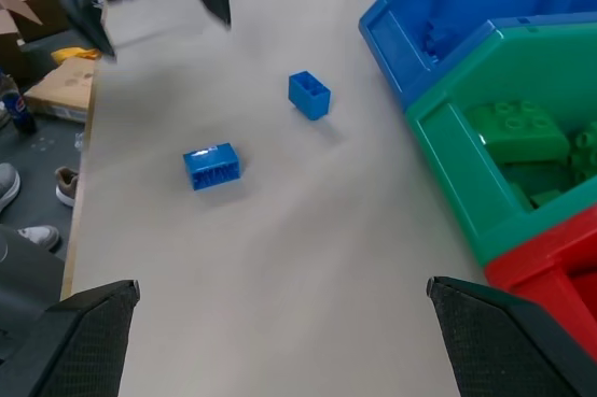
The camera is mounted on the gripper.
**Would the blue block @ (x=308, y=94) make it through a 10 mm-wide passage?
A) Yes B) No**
B

